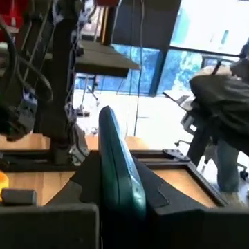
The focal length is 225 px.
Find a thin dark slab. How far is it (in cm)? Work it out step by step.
Location: (113, 166)
Opposite edges: (101, 177), (140, 177)
Apparent size = 140 - 101 = 39 px
Physical size ≈ 1.3 cm
Distance = focal length × physical size / apparent size = 225 × 1.3 / 39 = 7.5 cm
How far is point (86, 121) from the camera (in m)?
2.77
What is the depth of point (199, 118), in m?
1.17
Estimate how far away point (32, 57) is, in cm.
33.2
